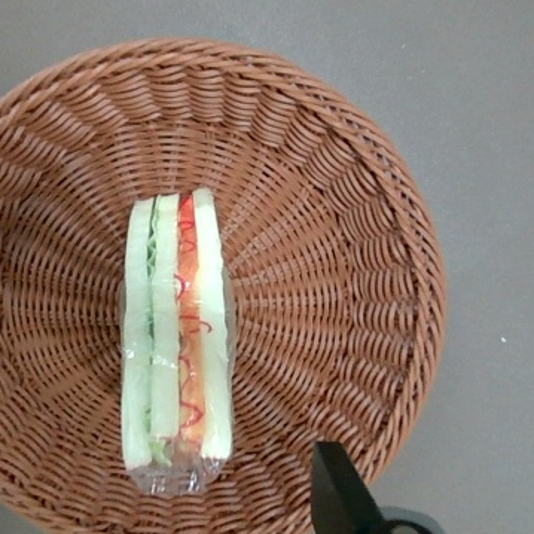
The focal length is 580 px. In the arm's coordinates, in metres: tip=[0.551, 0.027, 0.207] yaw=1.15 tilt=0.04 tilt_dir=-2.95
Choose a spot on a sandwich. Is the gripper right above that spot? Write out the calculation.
Sandwich: pixel (176, 347)
Going straight down, the gripper lands at: (166, 350)
Offset right in the picture ≈ 0.004 m
Offset up in the picture ≈ 0.001 m
Picture right, in the arm's axes = (cos(yaw), sin(yaw)) = (cos(1.15), sin(1.15)) = (0.408, 0.913)
Picture up, in the arm's axes = (-sin(yaw), cos(yaw)) = (-0.913, 0.408)
Move = offset right × picture right + offset up × picture up = 0.004 × (0.408, 0.913) + 0.001 × (-0.913, 0.408) = (0.001, 0.004) m
Goal = tip + move = (0.551, 0.027) + (0.001, 0.004) = (0.552, 0.031) m
Length of the move = √(0.001² + 0.004²) = 0.004 m
Lined up (within 0.02 m)? 0.004 < 0.02, so yes
